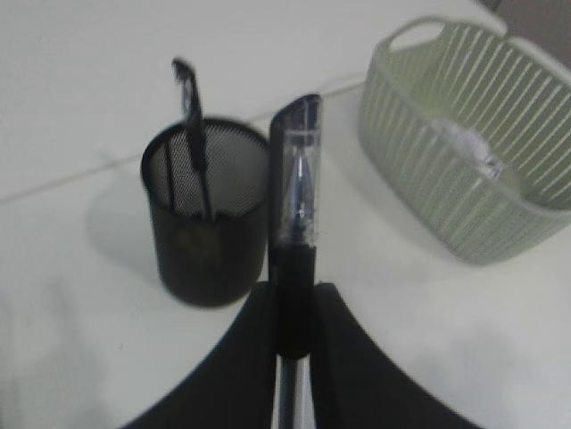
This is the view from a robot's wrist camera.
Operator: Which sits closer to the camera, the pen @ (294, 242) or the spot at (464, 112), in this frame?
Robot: pen @ (294, 242)
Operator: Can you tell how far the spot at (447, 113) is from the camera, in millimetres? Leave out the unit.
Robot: 475
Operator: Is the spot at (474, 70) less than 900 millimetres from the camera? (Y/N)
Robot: Y
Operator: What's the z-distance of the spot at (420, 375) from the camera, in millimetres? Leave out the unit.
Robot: 304
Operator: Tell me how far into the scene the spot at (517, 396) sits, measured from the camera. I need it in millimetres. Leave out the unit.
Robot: 305
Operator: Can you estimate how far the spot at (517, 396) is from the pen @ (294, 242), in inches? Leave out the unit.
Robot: 11.0
